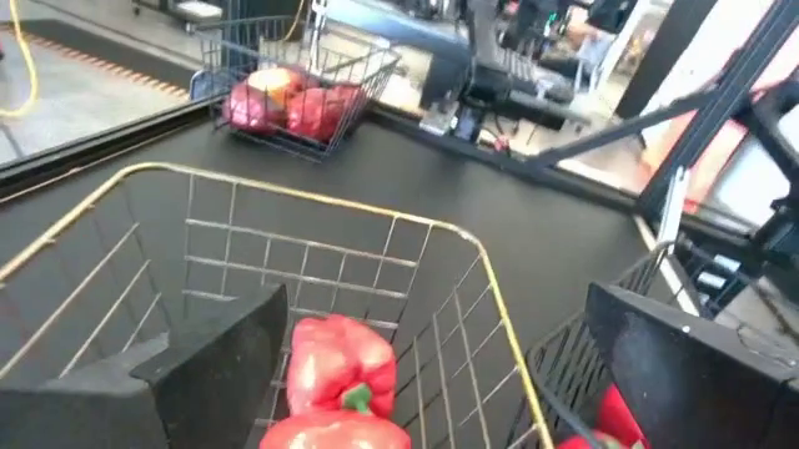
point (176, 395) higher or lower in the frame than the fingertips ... Lower.
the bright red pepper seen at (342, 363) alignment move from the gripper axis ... Left 46 mm and down 102 mm.
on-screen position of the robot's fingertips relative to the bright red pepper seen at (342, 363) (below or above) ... Above.
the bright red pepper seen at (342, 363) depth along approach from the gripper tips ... 102 mm.
